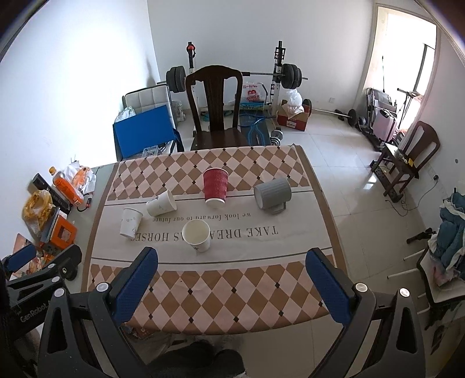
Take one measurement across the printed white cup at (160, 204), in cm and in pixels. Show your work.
Actual span ≈ 6.1 cm
Edge pixels: (157, 195), (163, 213)
Span in pixels = √((163 − 157)² + (213 − 195)²) = 19 px
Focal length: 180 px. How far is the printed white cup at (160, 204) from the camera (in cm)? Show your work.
Depth = focal length × actual span ÷ span in pixels = 180 × 6.1 ÷ 19 = 57.8 cm
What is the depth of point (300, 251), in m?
0.509
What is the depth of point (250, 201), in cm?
62.2
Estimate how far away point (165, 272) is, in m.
0.483
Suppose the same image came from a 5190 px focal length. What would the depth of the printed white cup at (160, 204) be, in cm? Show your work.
Depth = focal length × actual span ÷ span in pixels = 5190 × 6.1 ÷ 19 = 1666.3 cm
